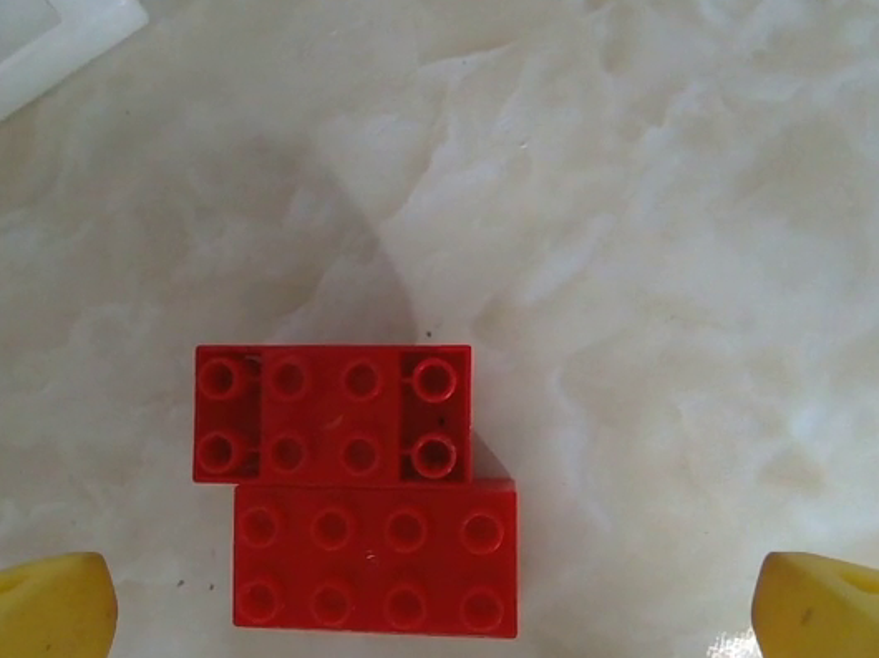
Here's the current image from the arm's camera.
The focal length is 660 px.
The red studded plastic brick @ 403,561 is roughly 3.0 cm across.
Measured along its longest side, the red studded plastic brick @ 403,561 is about 6.2 cm.
